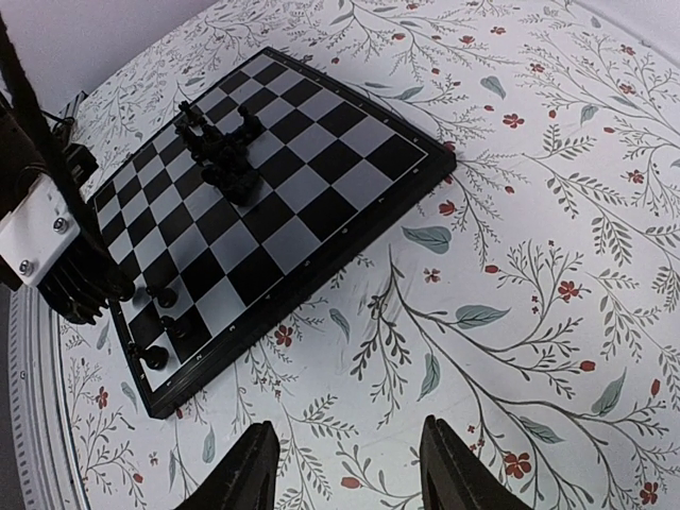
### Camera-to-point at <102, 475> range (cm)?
21.7

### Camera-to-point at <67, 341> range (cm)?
29.0

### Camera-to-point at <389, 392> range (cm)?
19.7

